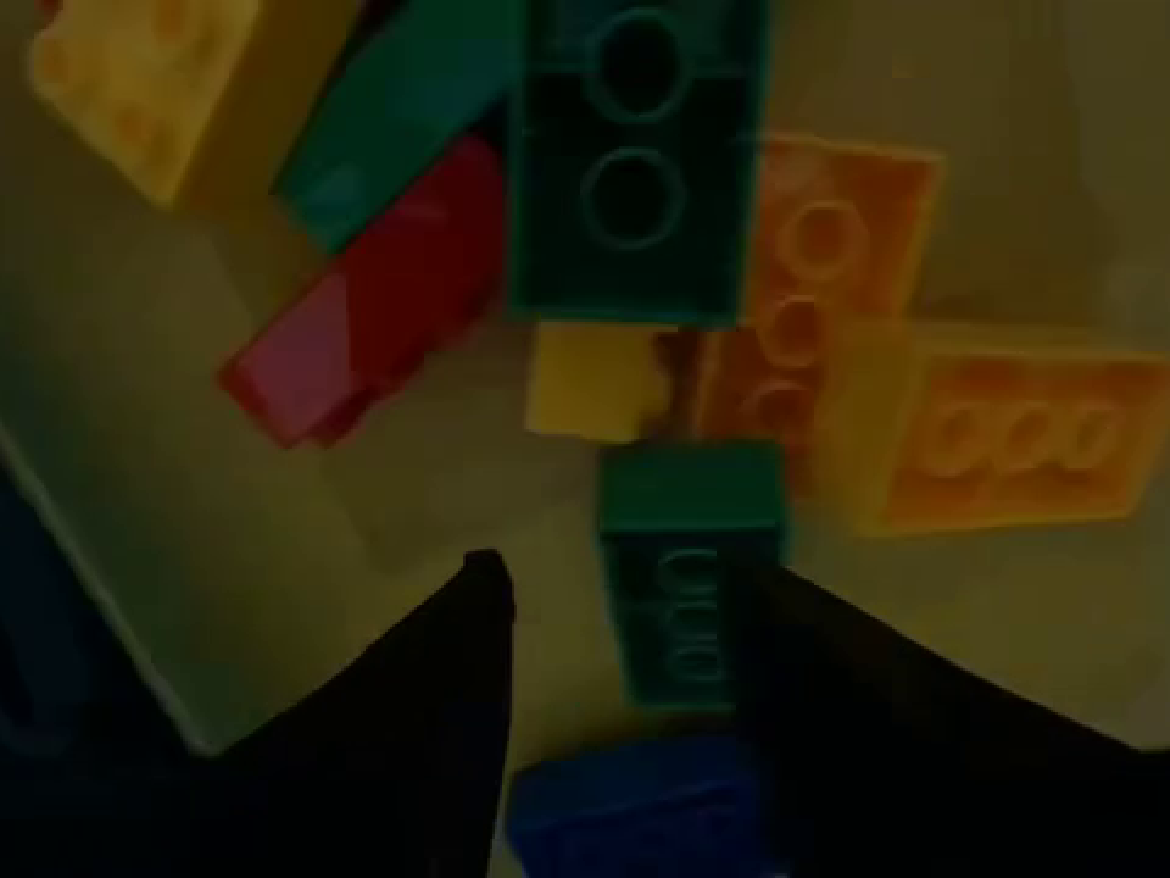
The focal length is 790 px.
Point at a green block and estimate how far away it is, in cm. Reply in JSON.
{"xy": [430, 71], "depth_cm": 11.8}
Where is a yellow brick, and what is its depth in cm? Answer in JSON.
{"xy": [993, 428], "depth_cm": 12.8}
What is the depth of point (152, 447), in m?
0.159
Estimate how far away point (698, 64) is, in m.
0.095
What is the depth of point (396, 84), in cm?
11.9
